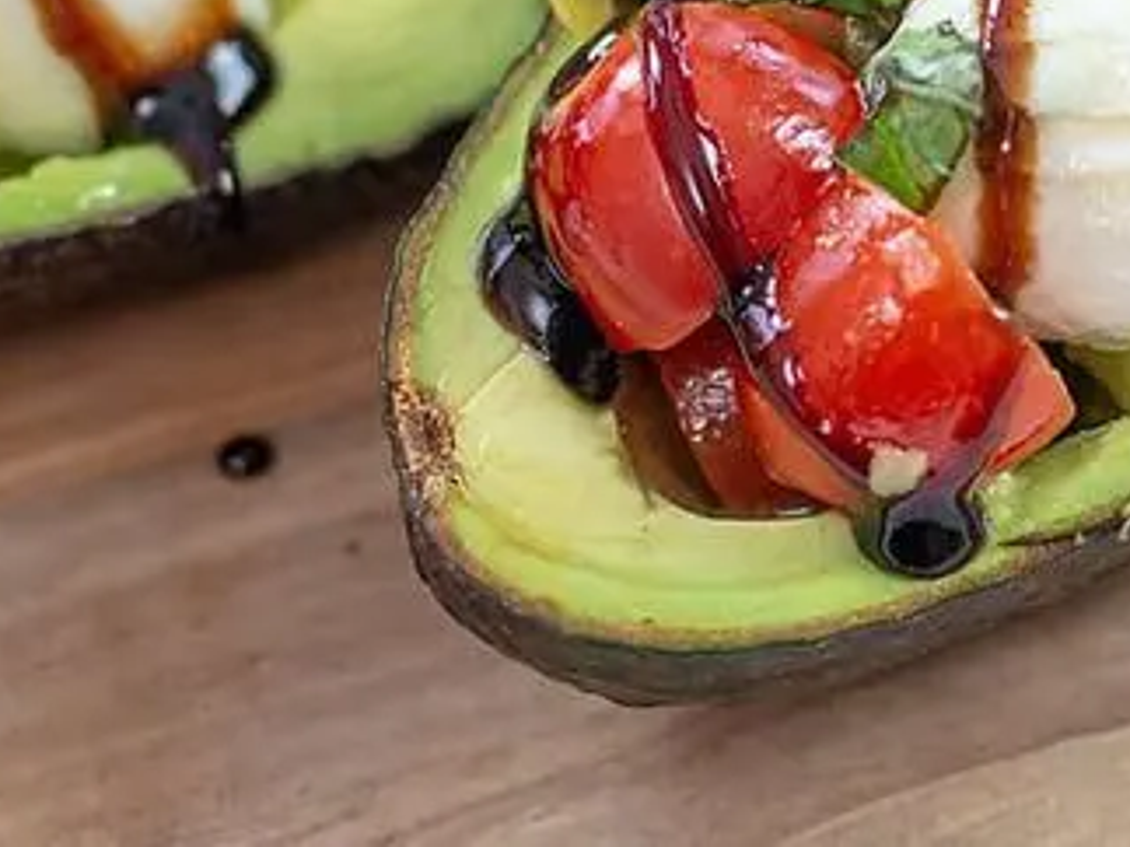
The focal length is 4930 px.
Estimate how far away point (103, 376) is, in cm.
39.3
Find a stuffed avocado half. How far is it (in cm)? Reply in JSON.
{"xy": [1019, 134], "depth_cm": 33.2}
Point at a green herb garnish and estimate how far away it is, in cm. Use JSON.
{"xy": [918, 113], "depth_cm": 33.1}
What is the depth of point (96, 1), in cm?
37.0
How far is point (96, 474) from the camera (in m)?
0.39
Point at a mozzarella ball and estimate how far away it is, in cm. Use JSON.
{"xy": [1128, 131], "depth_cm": 33.2}
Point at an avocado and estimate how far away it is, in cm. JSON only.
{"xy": [1110, 484], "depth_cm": 33.7}
